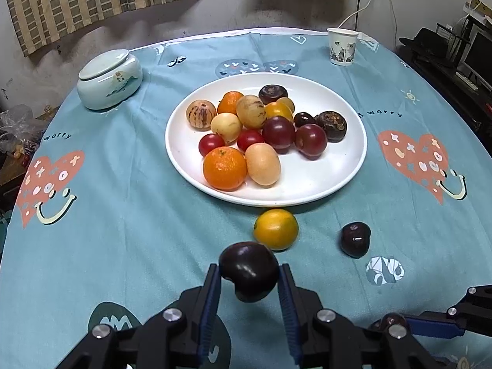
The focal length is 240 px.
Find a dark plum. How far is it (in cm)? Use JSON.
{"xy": [248, 269], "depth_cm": 11.1}
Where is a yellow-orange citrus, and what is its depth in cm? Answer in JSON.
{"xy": [275, 229], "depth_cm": 20.9}
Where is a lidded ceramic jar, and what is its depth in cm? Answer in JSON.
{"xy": [109, 78], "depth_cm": 32.0}
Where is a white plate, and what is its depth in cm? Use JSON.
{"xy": [318, 179], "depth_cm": 26.5}
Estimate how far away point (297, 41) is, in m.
0.493
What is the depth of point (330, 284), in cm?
21.0
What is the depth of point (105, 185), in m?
0.268
